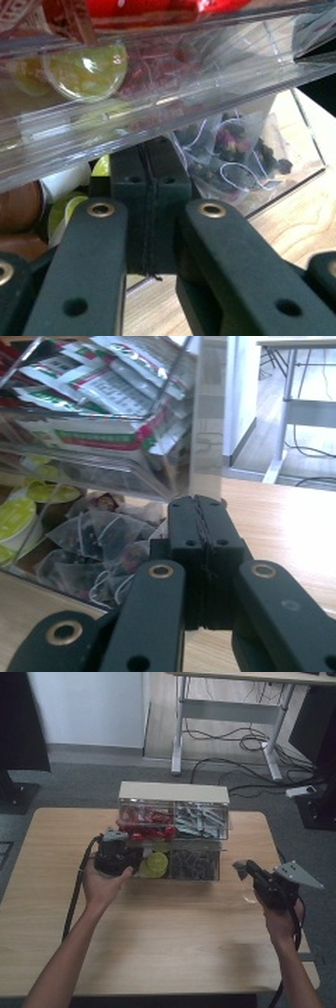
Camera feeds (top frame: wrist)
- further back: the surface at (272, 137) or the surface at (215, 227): The surface at (272, 137).
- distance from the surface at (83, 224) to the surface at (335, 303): 49 millimetres.
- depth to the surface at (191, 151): 250 millimetres.
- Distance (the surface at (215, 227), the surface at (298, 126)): 235 millimetres.
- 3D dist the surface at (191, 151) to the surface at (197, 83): 65 millimetres.
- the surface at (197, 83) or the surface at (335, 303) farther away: The surface at (197, 83).
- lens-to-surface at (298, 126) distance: 285 millimetres.
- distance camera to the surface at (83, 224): 72 millimetres.
